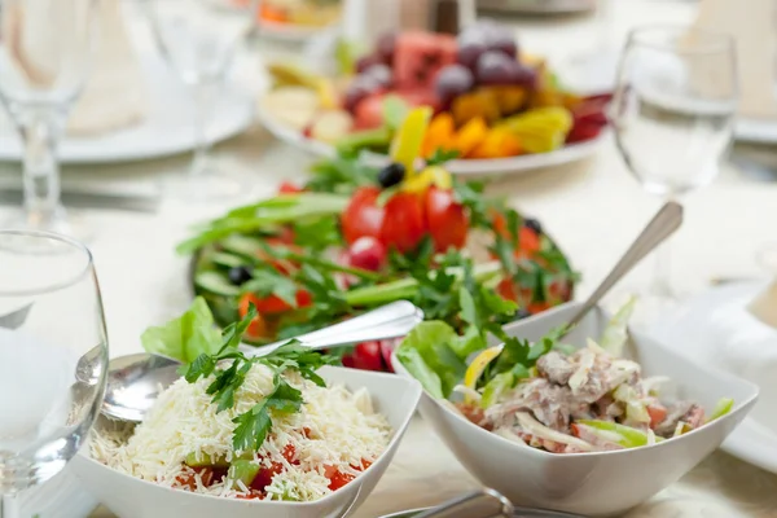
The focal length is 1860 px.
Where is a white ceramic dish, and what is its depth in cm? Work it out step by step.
Location: (453, 165)
Edge pixels: (257, 118), (593, 152)
Size in the image = sqrt((593 - 257)^2 + (152 - 118)^2) = 338 px
Real size ≈ 27.1 cm
Depth = focal length * real size / size in the image = 1860 * 27.1 / 338 = 149.1 cm
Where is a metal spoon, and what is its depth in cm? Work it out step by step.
Location: (162, 371)
Edge pixels: (105, 391), (421, 311)
Size in the image = sqrt((421 - 105)^2 + (391 - 311)^2) = 326 px
Real size ≈ 17.6 cm
Depth = focal length * real size / size in the image = 1860 * 17.6 / 326 = 100.4 cm
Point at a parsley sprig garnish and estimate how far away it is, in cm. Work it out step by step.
Location: (238, 373)
Edge pixels: (189, 382), (336, 361)
Size in the image = sqrt((336 - 189)^2 + (382 - 361)^2) = 148 px
Real size ≈ 7.5 cm
Depth = focal length * real size / size in the image = 1860 * 7.5 / 148 = 94.3 cm
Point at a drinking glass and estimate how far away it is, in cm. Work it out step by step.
Location: (674, 114)
Edge pixels: (661, 298), (681, 29)
Size in the image = sqrt((681 - 661)^2 + (298 - 29)^2) = 270 px
Real size ≈ 18.5 cm
Depth = focal length * real size / size in the image = 1860 * 18.5 / 270 = 127.4 cm
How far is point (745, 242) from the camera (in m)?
1.418
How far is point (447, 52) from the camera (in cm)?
165.8
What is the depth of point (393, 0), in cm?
183.2
